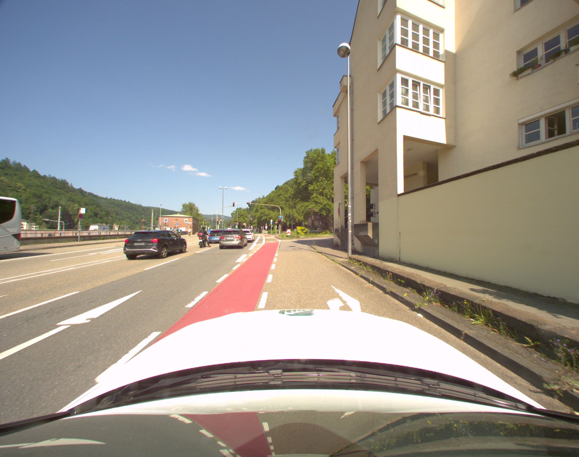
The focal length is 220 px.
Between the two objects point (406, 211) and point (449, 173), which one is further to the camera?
point (449, 173)

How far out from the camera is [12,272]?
815cm

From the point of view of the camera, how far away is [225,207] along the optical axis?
38853mm

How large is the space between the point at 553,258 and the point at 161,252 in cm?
1381

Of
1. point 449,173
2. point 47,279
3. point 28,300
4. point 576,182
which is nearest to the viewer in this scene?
point 576,182

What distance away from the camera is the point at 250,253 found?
13439 mm

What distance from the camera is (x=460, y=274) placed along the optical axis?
20.2 ft

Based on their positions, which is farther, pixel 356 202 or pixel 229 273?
pixel 356 202

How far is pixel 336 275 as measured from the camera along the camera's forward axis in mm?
7010

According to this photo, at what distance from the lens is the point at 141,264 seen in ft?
30.8

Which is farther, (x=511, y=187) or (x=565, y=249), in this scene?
(x=511, y=187)

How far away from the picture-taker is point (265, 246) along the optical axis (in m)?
18.1

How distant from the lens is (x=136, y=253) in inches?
426

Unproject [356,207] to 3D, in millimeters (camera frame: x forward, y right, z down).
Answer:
(13230, 3827, -1208)

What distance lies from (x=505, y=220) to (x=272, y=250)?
38.6 ft

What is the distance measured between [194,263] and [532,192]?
10.8 meters

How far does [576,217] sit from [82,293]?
412 inches

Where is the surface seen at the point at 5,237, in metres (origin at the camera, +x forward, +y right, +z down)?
(12.21, -16.22, 0.60)

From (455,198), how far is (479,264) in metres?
1.92

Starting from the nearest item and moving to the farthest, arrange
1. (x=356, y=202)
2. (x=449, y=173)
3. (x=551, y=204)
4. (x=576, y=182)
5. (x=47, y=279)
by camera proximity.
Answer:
1. (x=576, y=182)
2. (x=551, y=204)
3. (x=47, y=279)
4. (x=449, y=173)
5. (x=356, y=202)

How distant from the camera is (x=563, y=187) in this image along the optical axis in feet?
13.3

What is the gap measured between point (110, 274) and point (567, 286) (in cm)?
1180

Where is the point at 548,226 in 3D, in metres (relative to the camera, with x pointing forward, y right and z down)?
(4.25, 5.01, -0.02)
